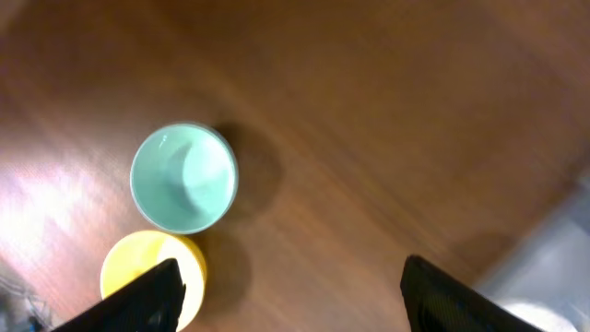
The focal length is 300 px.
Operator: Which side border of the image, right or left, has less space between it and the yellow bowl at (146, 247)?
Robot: left
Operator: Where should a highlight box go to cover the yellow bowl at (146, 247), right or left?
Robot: left
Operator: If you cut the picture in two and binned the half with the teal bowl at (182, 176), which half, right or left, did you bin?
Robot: left
